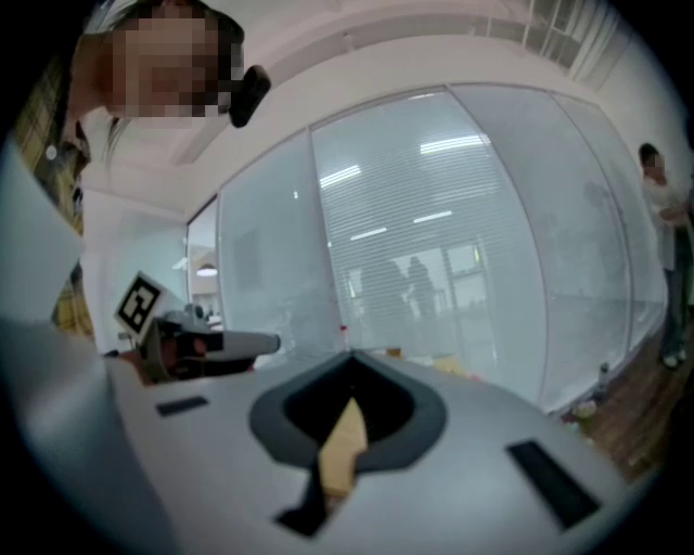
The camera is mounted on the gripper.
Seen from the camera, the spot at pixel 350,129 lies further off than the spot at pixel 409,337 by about 15 centimeters.
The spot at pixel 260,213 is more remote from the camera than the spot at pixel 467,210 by 43 centimeters.
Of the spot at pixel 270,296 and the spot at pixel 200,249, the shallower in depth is the spot at pixel 270,296.
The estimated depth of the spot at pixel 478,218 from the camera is 65 centimeters.
